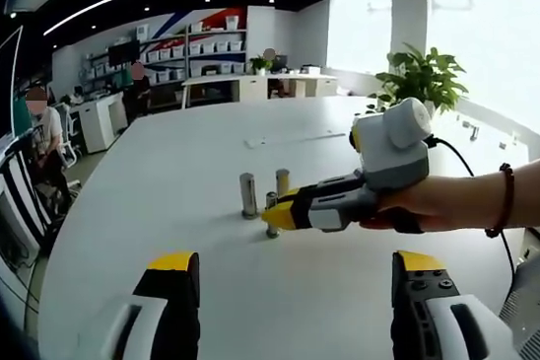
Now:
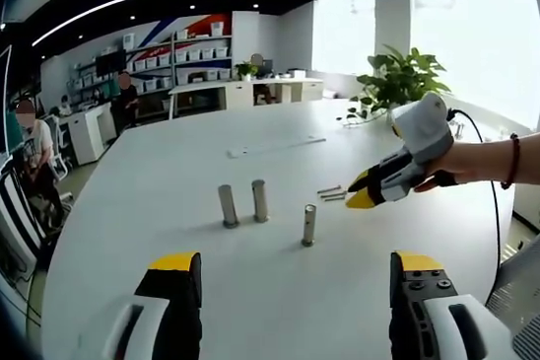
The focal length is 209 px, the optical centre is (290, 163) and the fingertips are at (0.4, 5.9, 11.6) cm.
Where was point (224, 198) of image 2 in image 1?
[244, 188]
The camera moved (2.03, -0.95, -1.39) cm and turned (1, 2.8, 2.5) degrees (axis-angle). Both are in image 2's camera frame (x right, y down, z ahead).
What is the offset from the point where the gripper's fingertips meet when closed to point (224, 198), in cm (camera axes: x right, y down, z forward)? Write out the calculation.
Same point in image 1: (244, 188)
Lens distortion: too large to triangulate
Depth ~ 27.4 cm
Right of the camera ~ -9.1 cm
Down from the camera ~ 4.8 cm
From the fingertips = (right, down, depth) - fingertips = (-9.1, 4.8, 27.4) - (0.4, 5.9, 11.6) = (-9.5, -1.1, 15.8) cm
Is that point where the fingertips would close? no
